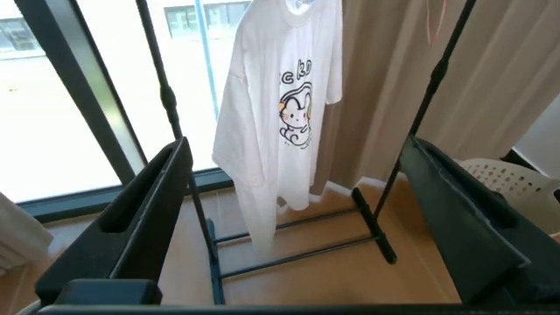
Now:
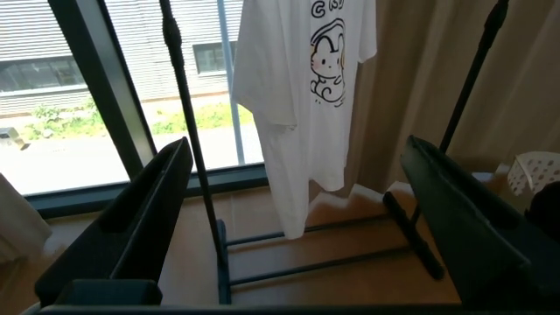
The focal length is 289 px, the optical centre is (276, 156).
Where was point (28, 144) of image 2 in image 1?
out of view
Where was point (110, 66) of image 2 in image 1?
[84, 63]
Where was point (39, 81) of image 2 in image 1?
out of view
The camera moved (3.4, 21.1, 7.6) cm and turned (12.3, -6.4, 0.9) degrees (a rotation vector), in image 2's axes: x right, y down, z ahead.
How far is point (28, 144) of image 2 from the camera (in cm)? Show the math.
Match in image 1: out of view, so can't triangulate
Depth ≈ 145.9 cm
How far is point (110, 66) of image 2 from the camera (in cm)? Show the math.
Match in image 1: (84, 63)
Lens distortion: small
Corrected for the turn = (84, 63) rotated by (-12.3, 6.4, -0.9) degrees = (133, 134)
Disparity in y = 134 − 66 = 68 px
Pixels from centre = 134 − 156 = -22 px
Depth = (focal length × move down − pixels from centre × move ahead) ÷ disparity = (289 × 21.1 − (-22) × 7.6) ÷ 68 = (6097.9 − (-167.2)) ÷ 68 = 6265.1 ÷ 68 = 92.1 cm
